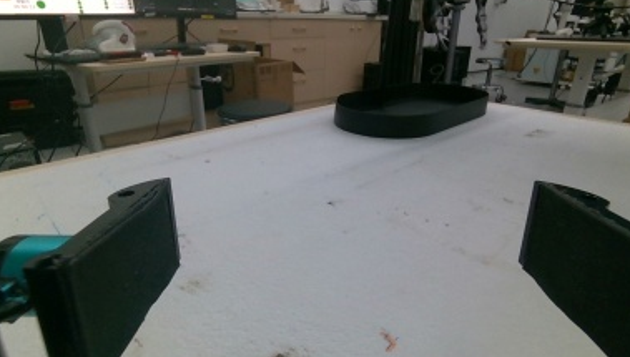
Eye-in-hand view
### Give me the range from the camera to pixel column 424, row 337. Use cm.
About 17.0 centimetres.

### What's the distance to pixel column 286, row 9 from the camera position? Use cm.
About 280.5 centimetres.

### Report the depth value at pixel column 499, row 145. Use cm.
About 44.5 centimetres.

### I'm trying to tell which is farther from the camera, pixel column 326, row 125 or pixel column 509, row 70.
Pixel column 509, row 70.

